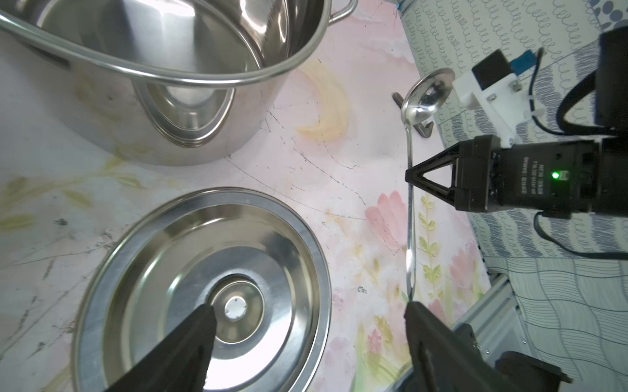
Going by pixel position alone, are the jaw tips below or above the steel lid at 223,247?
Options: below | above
below

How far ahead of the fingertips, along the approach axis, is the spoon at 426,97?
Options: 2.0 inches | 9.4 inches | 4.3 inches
9.4 inches

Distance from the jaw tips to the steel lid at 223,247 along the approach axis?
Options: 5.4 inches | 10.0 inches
5.4 inches

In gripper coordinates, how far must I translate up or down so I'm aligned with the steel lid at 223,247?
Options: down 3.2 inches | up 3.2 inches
down 3.2 inches

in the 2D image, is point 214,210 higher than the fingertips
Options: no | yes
yes

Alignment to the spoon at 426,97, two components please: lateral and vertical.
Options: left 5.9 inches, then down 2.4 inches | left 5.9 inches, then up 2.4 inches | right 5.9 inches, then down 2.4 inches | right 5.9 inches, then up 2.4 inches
right 5.9 inches, then up 2.4 inches

